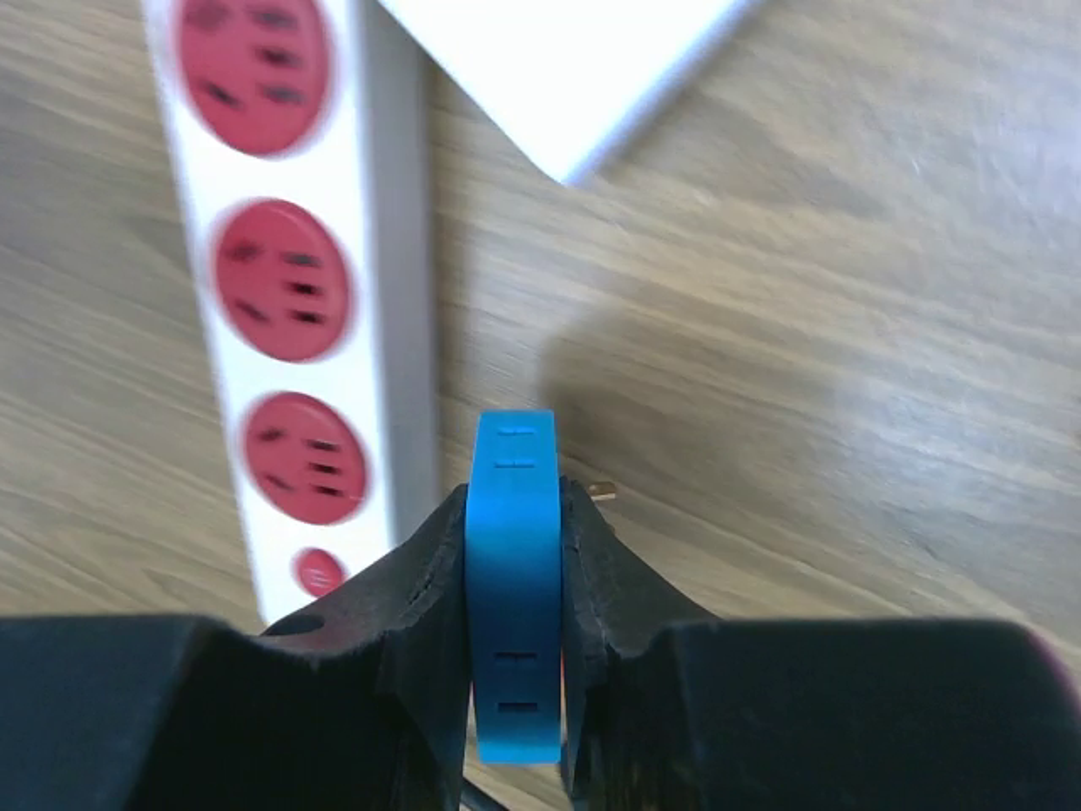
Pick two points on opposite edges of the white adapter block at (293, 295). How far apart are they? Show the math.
Physical size ~ 5.2 cm
Opposite edges: (201, 312), (427, 271)
Apparent size = sqrt((427 - 201)**2 + (312 - 271)**2) = 230 px
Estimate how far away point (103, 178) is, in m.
0.18
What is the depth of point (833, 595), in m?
0.17
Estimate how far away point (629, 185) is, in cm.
14.1
